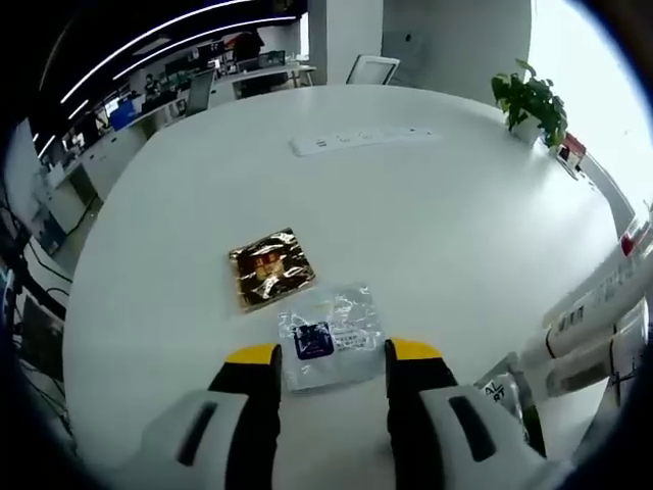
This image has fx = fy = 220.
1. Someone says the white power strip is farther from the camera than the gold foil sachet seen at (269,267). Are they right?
yes
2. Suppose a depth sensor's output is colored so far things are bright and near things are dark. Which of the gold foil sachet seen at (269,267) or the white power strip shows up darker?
the gold foil sachet
